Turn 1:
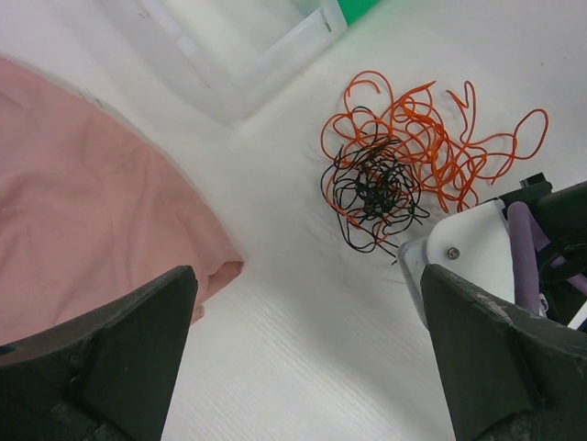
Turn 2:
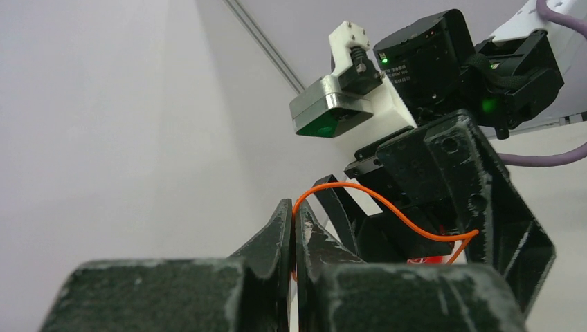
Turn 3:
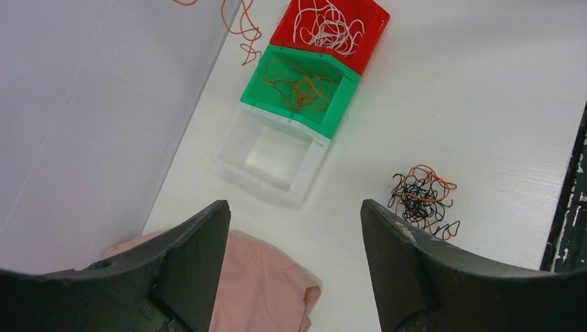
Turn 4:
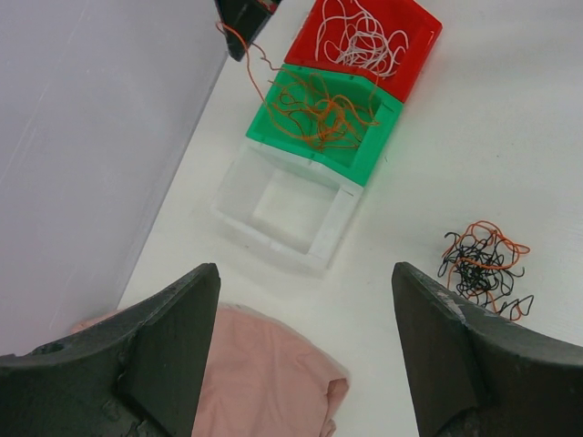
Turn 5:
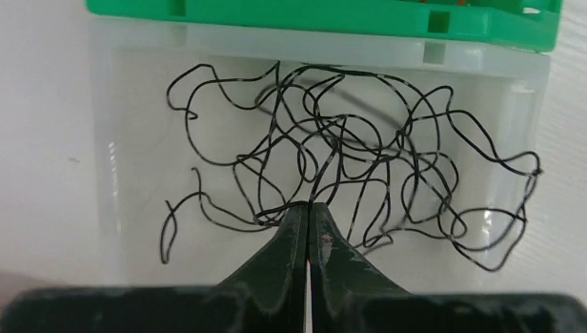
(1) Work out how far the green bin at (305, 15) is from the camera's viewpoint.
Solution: Its depth is about 140 millimeters.
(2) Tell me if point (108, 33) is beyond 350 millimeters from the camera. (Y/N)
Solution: N.
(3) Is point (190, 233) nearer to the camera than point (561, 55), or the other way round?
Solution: point (561, 55)
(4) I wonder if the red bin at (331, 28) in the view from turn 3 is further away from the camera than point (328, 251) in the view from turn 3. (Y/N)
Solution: Y.
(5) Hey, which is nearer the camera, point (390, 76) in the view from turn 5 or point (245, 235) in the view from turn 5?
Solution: Point (390, 76) in the view from turn 5 is in front.
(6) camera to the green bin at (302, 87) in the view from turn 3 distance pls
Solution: The depth is 574 millimeters.
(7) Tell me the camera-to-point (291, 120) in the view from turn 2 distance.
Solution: The depth is 1012 millimeters.
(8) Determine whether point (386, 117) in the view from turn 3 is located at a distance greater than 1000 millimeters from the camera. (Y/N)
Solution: N.
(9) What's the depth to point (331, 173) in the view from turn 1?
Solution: Estimated at 346 millimeters.
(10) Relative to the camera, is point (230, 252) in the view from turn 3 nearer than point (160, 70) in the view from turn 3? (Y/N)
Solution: Y.
